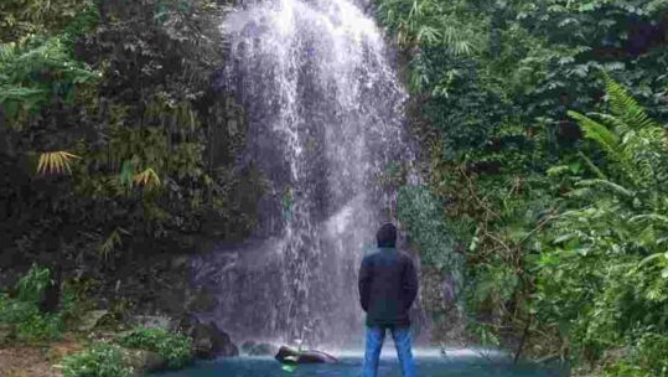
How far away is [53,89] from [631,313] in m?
8.45

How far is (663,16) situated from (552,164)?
391 centimetres

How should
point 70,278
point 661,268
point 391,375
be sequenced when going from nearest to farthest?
point 661,268, point 391,375, point 70,278

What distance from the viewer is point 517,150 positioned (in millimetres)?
13152

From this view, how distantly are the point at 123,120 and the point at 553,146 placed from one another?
6.99 m

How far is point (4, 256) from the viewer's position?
1219cm

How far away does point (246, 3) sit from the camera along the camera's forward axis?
14565 mm

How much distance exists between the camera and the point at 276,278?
1209cm

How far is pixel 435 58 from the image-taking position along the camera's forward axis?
13.8m

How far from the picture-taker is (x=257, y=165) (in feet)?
42.5

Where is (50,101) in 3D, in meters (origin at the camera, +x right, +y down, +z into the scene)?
(-4.14, -1.28, 11.86)

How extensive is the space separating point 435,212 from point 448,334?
6.52ft

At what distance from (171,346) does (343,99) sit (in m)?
5.42

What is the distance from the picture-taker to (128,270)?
12333 millimetres

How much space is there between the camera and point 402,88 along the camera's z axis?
1383 centimetres

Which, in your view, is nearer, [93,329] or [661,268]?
[661,268]

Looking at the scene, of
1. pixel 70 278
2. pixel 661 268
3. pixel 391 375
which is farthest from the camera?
pixel 70 278

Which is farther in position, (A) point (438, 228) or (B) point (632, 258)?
(A) point (438, 228)

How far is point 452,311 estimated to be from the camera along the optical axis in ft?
38.6

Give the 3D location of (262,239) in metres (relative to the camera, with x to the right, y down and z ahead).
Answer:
(-1.12, 0.80, 12.54)

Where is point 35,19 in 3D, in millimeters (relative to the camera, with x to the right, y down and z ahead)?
(-4668, -2646, 12701)

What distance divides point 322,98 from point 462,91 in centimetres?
238

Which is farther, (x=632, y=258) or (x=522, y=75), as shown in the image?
(x=522, y=75)
